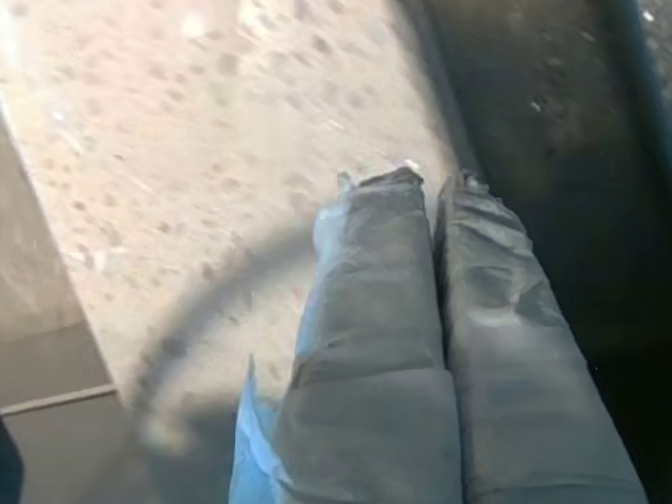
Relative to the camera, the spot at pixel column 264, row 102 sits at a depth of 17.5 centimetres.
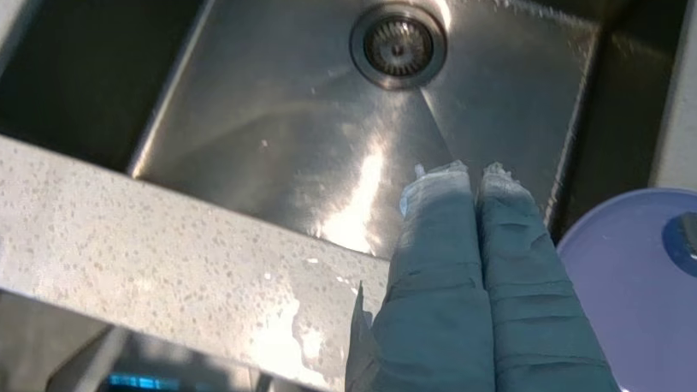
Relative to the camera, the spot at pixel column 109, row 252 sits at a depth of 40.1 centimetres.
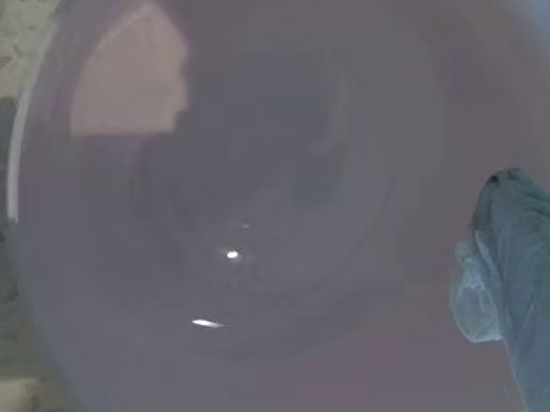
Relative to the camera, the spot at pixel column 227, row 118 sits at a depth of 16.4 centimetres.
